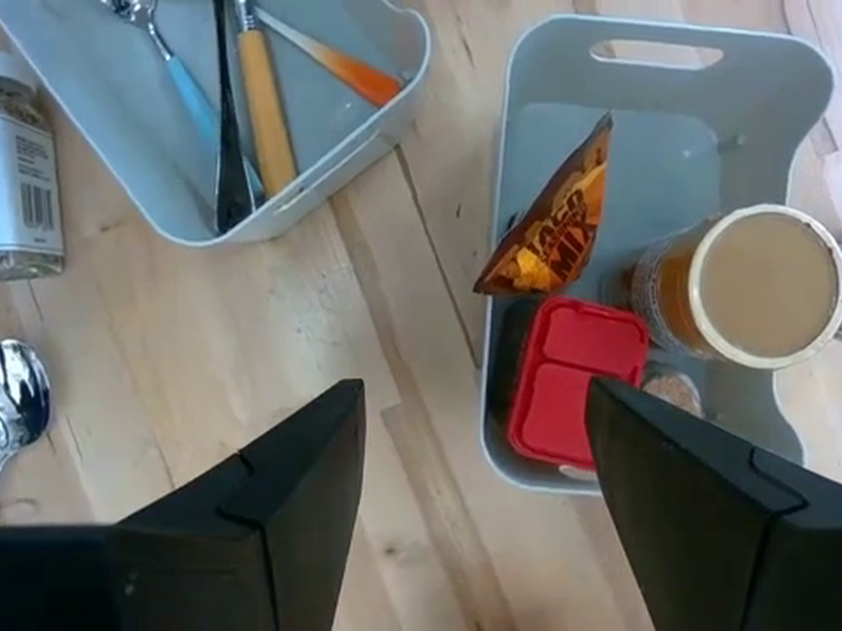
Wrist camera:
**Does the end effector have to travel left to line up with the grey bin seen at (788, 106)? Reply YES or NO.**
NO

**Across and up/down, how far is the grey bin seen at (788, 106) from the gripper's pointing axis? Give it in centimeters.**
15.0 right, 5.3 up

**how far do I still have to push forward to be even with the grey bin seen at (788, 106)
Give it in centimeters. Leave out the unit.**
17.6

